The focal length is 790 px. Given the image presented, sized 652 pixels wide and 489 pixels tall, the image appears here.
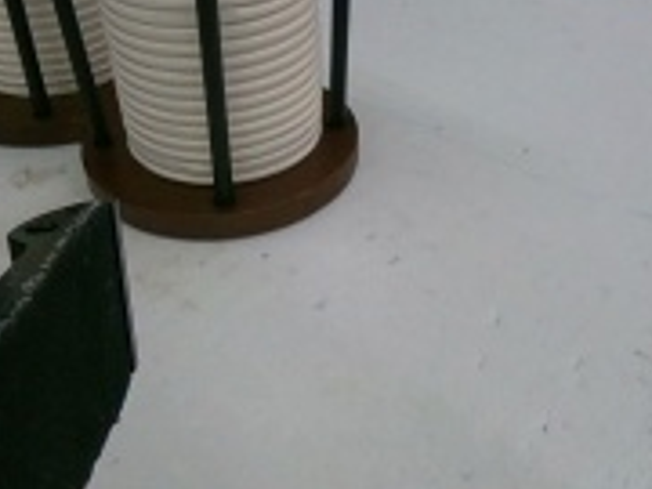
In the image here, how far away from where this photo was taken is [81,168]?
31.8 centimetres

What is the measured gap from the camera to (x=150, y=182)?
0.29 m

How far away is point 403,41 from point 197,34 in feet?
0.57

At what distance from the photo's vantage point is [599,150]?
32.1 cm

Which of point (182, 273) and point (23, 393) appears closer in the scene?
point (23, 393)

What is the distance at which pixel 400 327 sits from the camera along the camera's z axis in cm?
24.5

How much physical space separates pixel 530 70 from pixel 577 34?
49mm

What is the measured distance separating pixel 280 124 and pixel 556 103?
138mm

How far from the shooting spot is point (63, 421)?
3.46 inches

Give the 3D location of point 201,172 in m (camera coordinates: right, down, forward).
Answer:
(-0.044, -0.025, 0.281)

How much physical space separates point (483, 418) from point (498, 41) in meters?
0.24

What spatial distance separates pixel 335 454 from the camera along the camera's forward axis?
0.21m

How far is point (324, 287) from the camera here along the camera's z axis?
261 millimetres

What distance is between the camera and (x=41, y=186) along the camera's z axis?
1.014 feet

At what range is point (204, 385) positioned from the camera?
229mm

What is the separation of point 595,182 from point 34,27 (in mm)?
228

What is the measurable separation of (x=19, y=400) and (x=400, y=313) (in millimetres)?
182

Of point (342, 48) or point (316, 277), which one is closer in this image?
point (316, 277)

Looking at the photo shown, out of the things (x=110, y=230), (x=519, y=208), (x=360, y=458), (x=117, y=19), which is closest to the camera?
(x=110, y=230)

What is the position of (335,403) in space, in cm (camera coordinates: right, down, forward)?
(0.3, 4.6, 22.3)

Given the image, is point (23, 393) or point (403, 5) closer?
point (23, 393)

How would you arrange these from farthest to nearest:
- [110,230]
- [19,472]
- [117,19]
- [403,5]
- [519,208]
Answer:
[403,5], [519,208], [117,19], [110,230], [19,472]

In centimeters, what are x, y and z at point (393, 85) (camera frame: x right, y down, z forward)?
(3.1, -7.3, 36.5)
